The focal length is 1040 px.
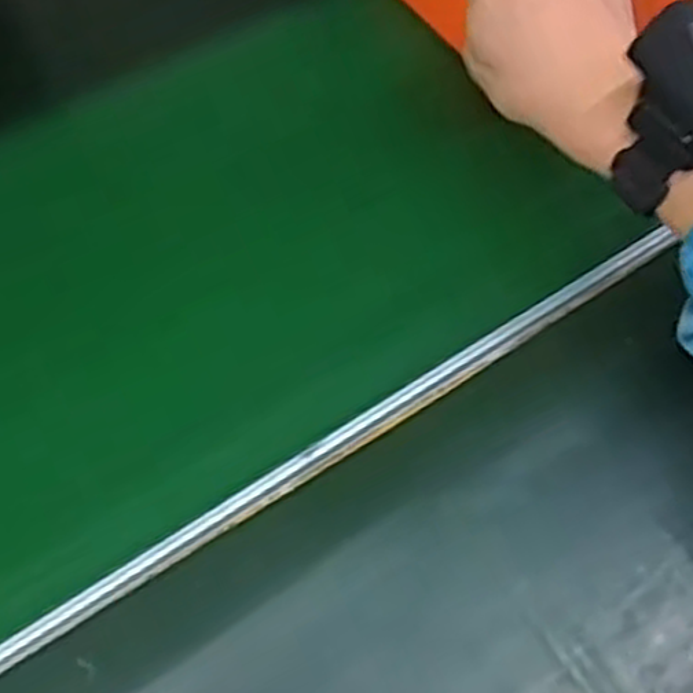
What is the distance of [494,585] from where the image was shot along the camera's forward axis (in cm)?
42.9

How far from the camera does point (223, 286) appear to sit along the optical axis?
27.55 inches

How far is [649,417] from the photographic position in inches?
18.30

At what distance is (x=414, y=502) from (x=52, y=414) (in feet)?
1.030

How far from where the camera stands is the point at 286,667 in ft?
1.376

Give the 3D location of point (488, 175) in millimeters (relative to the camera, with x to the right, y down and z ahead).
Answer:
(90, -108, 641)

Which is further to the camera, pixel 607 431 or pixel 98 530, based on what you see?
pixel 98 530

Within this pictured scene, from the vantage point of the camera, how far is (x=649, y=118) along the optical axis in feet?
1.351

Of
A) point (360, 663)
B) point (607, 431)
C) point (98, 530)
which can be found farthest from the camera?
point (98, 530)

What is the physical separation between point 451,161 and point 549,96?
207 millimetres

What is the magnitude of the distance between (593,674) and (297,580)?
0.398ft

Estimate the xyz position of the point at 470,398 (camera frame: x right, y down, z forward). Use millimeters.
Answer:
(57, 22, 473)

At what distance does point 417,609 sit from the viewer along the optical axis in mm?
426

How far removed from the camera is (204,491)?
0.671 m

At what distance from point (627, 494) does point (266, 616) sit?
16.0 centimetres

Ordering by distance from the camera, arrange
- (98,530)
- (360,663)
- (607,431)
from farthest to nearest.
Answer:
(98,530), (607,431), (360,663)

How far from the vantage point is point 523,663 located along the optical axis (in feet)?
1.367

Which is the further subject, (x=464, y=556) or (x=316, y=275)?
(x=316, y=275)

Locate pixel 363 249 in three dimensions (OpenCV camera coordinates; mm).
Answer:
(12, -64, 675)

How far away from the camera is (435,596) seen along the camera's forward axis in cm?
42.8

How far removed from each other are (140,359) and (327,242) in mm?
144

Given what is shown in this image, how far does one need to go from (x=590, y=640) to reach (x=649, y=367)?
0.413 feet
